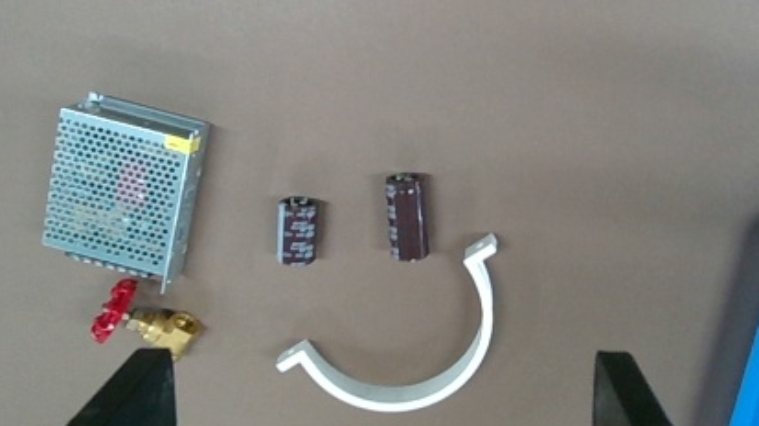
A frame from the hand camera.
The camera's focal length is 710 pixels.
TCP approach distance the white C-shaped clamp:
385 mm
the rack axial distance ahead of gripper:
Not found
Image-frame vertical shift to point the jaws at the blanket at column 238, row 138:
Not in frame
